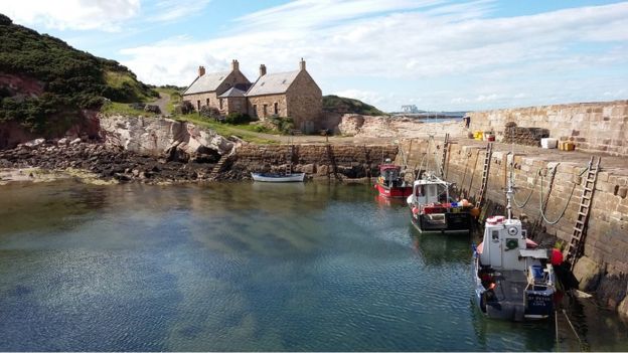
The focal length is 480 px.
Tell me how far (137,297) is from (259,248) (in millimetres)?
5978

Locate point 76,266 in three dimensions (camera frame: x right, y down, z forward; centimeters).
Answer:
(-930, 352, 1900)

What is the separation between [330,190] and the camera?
34.5 metres

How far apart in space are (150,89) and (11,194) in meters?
39.3

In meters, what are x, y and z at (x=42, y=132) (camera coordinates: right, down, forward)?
(-26.02, -4.25, 46.44)

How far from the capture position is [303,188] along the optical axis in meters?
35.4

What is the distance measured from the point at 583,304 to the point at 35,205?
29.9 metres

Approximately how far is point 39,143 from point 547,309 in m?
46.4

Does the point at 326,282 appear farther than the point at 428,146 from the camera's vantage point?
No

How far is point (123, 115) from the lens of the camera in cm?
4559

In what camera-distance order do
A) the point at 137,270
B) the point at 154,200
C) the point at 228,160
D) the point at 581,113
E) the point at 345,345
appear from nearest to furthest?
the point at 345,345 < the point at 137,270 < the point at 581,113 < the point at 154,200 < the point at 228,160

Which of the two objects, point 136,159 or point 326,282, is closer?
point 326,282

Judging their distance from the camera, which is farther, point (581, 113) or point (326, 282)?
point (581, 113)

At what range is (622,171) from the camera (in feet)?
51.6

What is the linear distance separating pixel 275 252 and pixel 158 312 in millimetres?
6353

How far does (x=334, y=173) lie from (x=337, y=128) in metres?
11.0

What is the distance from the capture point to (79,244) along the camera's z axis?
21844mm

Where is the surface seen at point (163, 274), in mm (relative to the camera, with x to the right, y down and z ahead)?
(-5566, 3611, 17906)

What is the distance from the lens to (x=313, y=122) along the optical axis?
50250mm

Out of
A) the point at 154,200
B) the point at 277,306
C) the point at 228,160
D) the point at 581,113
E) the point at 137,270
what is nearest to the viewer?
the point at 277,306

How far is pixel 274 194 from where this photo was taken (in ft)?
109

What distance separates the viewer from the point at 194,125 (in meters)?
43.1

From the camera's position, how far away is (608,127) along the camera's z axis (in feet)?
69.8
